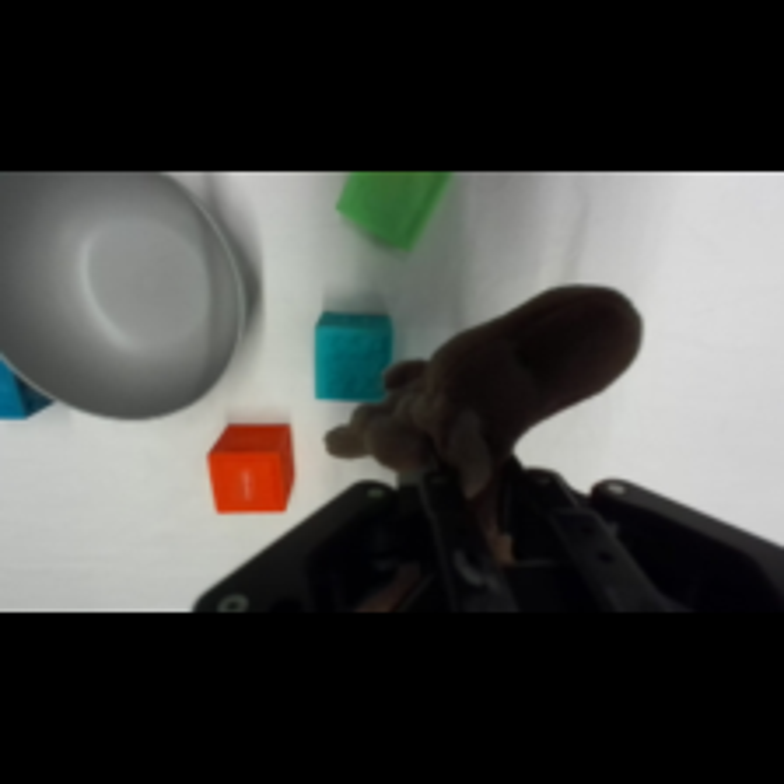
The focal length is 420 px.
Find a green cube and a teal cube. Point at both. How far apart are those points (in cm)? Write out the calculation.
Green cube: pixel (397, 208), depth ≈ 26.7 cm
Teal cube: pixel (351, 351), depth ≈ 29.9 cm
Offset across the image ≈ 9.3 cm
Depth offset = 29.9 - 26.7 = 3.2 cm
Total distance = √(offset across the image² + depth offset²) = √(9.3² + 3.2²) = 9.8 cm
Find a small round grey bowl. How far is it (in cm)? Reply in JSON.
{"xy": [120, 299], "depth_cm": 32.8}
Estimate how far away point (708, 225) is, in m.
0.322
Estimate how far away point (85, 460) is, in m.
0.380
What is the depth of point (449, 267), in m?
0.328
